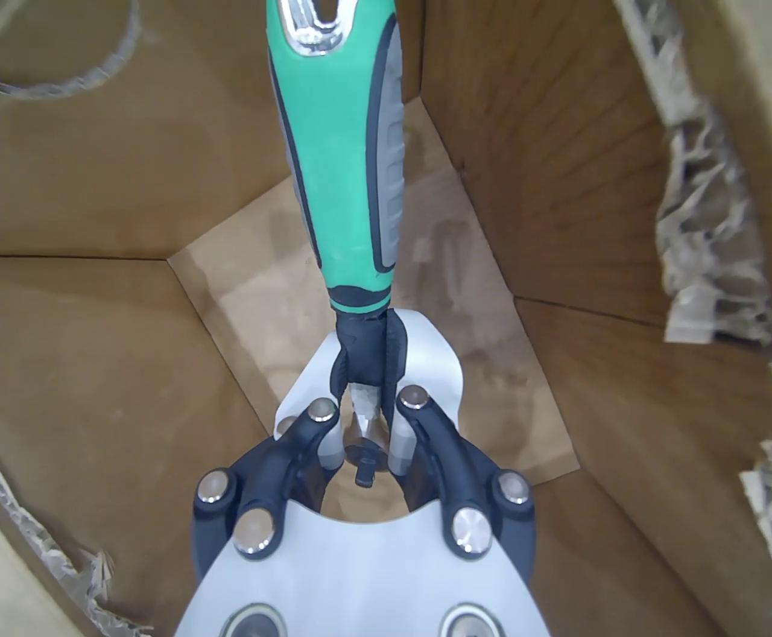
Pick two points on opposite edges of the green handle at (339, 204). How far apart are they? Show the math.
Actual size ~ 7.4 cm
Opposite edges: (333, 22), (343, 312)
Size in pixels = sqrt((343 - 333)**2 + (312 - 22)**2) = 290 px
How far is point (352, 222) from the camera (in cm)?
7.4
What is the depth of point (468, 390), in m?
0.21
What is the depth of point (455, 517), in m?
0.06
